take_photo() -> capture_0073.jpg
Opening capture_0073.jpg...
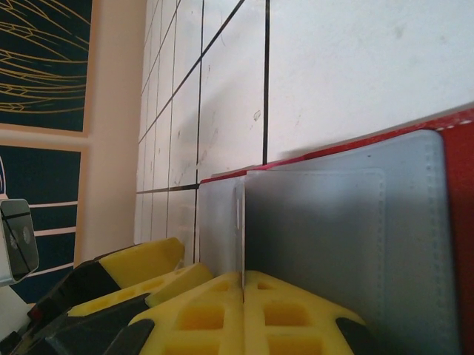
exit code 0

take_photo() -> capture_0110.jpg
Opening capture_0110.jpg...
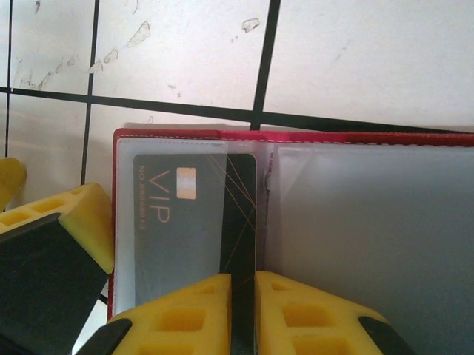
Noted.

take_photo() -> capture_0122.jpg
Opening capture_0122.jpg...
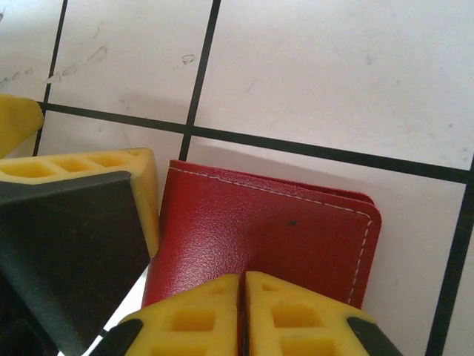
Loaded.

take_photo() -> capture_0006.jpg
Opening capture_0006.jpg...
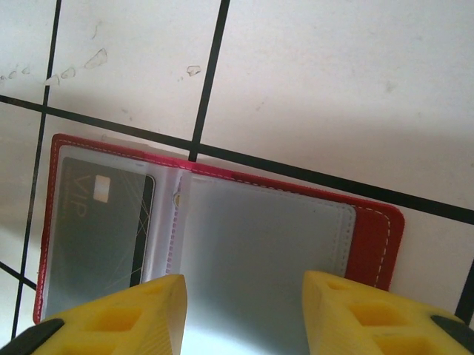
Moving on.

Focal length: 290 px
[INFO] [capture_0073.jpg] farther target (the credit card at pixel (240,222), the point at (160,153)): The point at (160,153)
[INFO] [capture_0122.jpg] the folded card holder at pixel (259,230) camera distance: 9.5 centimeters
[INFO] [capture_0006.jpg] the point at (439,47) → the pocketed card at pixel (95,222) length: 14.1 centimeters
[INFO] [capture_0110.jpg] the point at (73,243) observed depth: 10.8 centimeters
